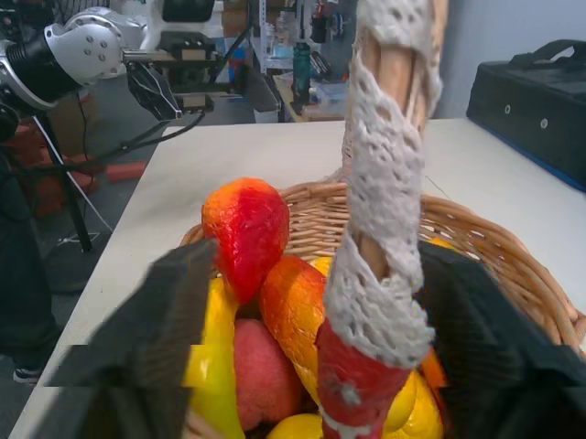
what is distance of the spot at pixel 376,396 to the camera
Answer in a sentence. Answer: By my estimate, the spot at pixel 376,396 is 0.076 m from the camera.
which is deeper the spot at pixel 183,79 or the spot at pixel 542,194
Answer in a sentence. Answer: Looking at the spot at pixel 183,79 and the spot at pixel 542,194, the one further back is the spot at pixel 542,194.
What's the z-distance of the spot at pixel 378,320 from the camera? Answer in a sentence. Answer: Seen from the camera, the spot at pixel 378,320 lies at a depth of 0.068 m.
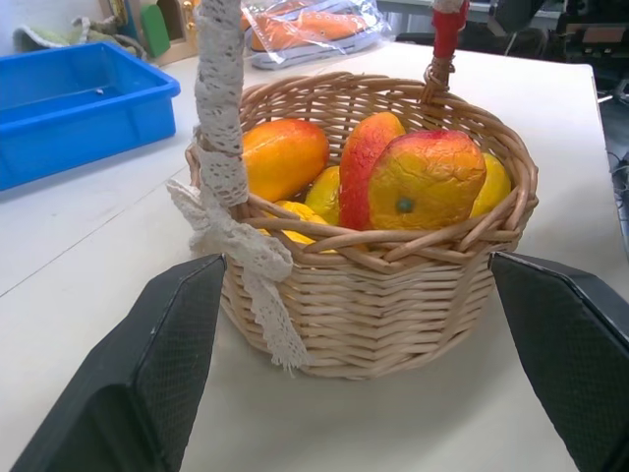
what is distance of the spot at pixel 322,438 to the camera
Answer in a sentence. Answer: By my estimate, the spot at pixel 322,438 is 0.199 m from the camera.
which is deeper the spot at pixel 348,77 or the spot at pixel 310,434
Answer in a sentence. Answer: Looking at the spot at pixel 348,77 and the spot at pixel 310,434, the one further back is the spot at pixel 348,77.
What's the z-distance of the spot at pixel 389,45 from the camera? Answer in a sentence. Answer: Seen from the camera, the spot at pixel 389,45 lies at a depth of 0.761 m.
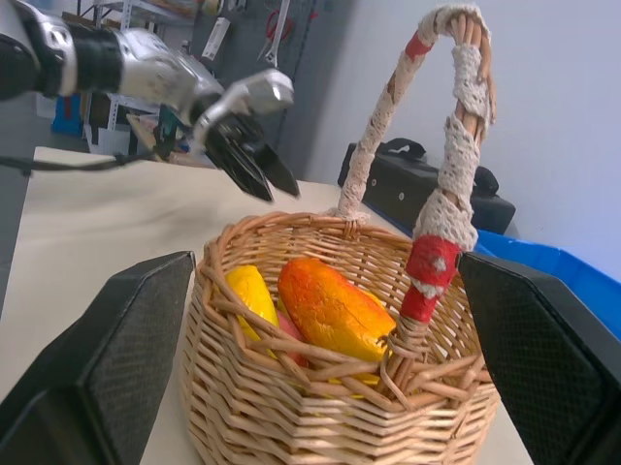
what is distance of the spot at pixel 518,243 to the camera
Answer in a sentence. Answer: By my estimate, the spot at pixel 518,243 is 0.693 m from the camera.
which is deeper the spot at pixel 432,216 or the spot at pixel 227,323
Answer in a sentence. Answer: Looking at the spot at pixel 432,216 and the spot at pixel 227,323, the one further back is the spot at pixel 227,323.
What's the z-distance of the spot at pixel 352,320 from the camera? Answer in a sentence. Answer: Seen from the camera, the spot at pixel 352,320 lies at a depth of 0.223 m.
